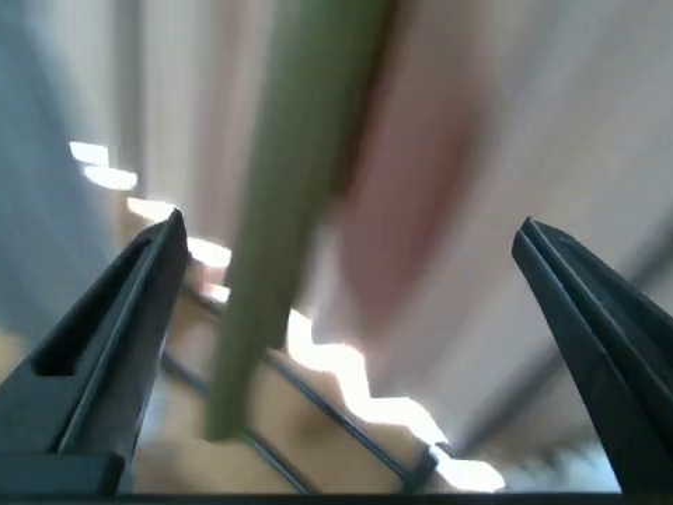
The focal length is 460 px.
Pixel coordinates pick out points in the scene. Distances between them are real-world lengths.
The distance from the spot at pixel <614, 59> to the spot at pixel <519, 118> is eleven centimetres.
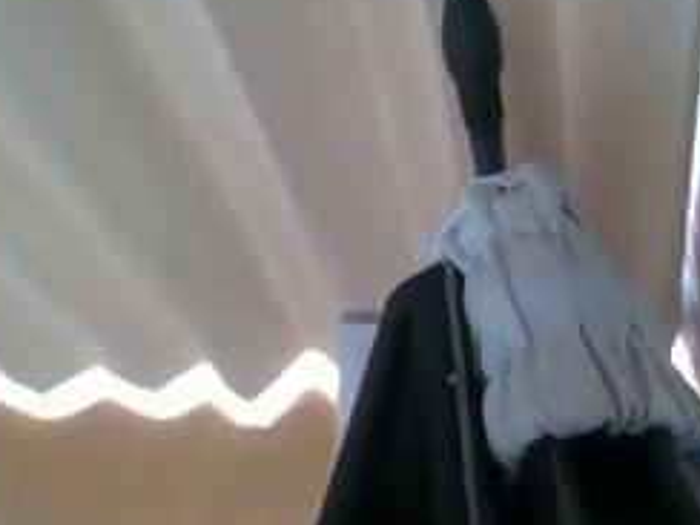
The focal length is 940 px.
The distance from the spot at pixel <328, 205> to the spot at pixel <262, 492> is fifty-four centimetres.
